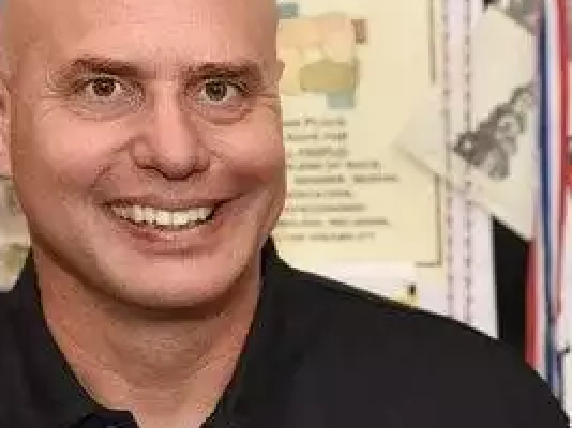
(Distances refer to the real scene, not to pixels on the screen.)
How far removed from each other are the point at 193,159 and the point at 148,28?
0.08 metres

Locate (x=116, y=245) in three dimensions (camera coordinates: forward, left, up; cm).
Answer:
(97, 10, -2)

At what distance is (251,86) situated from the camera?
0.99m

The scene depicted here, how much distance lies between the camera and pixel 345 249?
4.51ft

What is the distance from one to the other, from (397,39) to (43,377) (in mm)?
492

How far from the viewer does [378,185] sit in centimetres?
137

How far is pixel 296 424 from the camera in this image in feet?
3.33

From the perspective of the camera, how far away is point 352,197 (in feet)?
4.50

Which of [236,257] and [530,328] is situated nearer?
[236,257]

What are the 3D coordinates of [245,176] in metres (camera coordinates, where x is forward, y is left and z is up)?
(0.98, 0.02, 0.02)

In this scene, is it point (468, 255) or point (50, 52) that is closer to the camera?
point (50, 52)

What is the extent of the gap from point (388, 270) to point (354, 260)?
0.03 m

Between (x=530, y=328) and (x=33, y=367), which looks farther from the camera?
(x=530, y=328)

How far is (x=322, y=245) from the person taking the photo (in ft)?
4.52

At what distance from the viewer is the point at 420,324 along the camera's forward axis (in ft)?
3.69

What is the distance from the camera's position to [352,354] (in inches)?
42.8

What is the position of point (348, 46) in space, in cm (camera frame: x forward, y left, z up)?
(137, -5, 14)

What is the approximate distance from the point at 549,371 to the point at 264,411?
15.5 inches

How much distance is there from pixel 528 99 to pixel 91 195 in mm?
503

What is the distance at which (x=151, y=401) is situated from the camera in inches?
40.8

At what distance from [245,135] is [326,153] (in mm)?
401
